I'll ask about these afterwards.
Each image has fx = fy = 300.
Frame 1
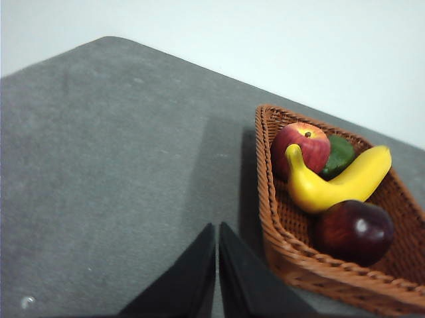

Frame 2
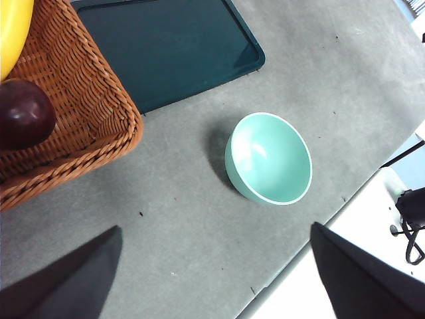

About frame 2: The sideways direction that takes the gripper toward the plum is left.
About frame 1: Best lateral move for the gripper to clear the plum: left.
